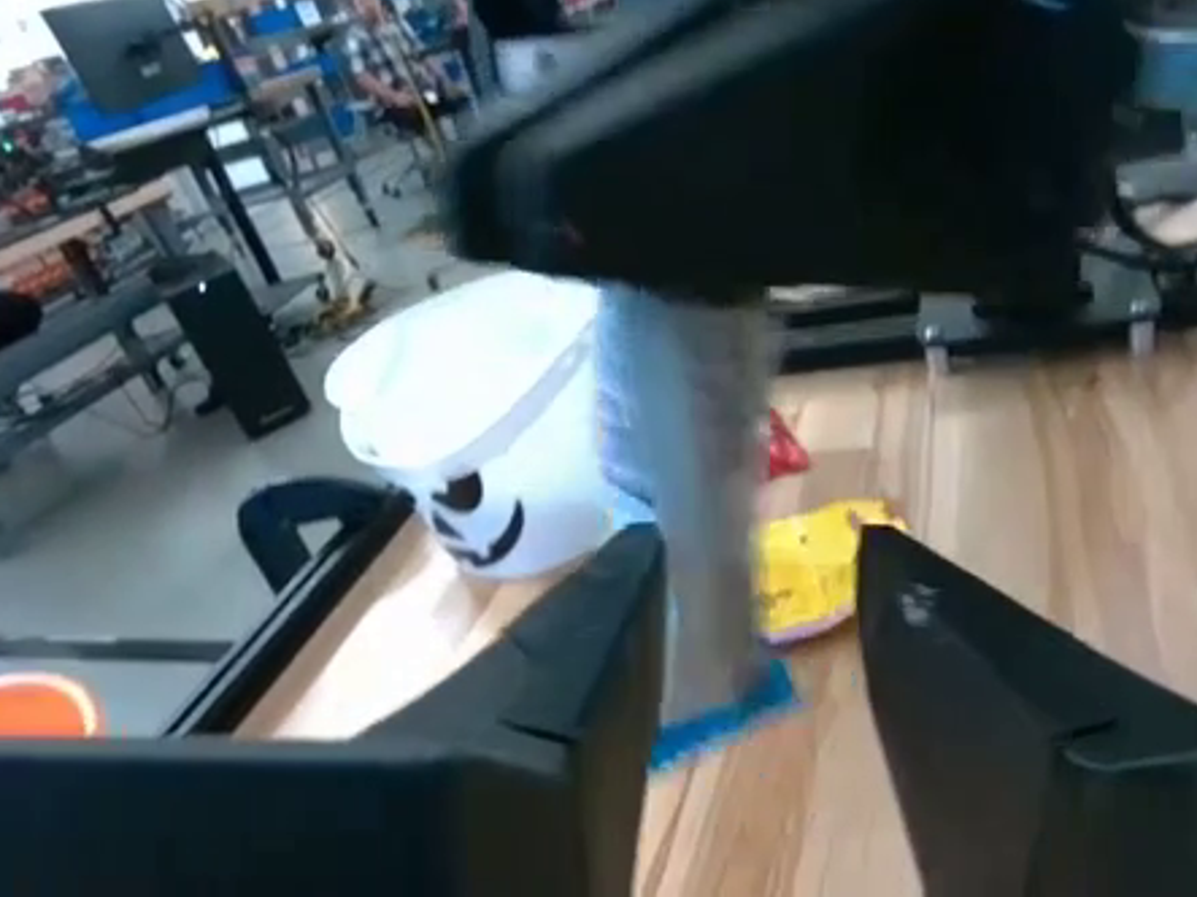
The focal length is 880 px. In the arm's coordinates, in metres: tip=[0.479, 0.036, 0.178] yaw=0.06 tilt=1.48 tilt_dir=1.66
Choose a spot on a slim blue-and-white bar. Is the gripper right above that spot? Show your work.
Slim blue-and-white bar: at (693, 466)
Going straight down, the gripper lands at: (770, 571)
Offset right in the picture ≈ -0.007 m
Offset up in the picture ≈ 0.008 m
Picture right, in the arm's axes = (cos(yaw), sin(yaw)) = (cos(0.06), sin(0.06)) = (0.998, 0.060)
Picture up, in the arm's axes = (-sin(yaw), cos(yaw)) = (-0.060, 0.998)
Move = offset right * picture right + offset up * picture up = -0.007 * (0.998, 0.060) + 0.008 * (-0.060, 0.998) = (-0.007, 0.008) m
Target = tip + move = (0.479, 0.036) + (-0.007, 0.008) = (0.472, 0.044) m
Distance to move = sqrt((-0.007)^2 + 0.008^2) = 0.011 m
Lined up (within 0.02 m)? 0.011 < 0.02, so yes
